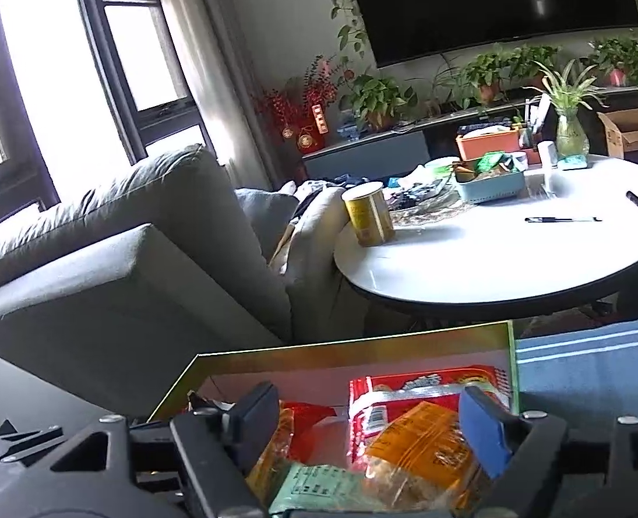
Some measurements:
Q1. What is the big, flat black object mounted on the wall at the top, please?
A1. A television

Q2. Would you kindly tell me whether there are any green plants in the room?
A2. Yes, there are several

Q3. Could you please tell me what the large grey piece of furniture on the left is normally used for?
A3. Sitting or lounging on

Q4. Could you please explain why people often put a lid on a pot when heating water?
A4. A lid traps heat and steam, so the water boils faster and less energy is wasted.

Q5. Find the real distance, not the image one, between pixel (349, 119) and the orange packet at (423, 455). Report lengths in centimetres. Number only.
A5. 230

Q6. Could you estimate how far the orange packet at (423, 455) is from the camera? Report lengths in centimetres. Number only.
A6. 20

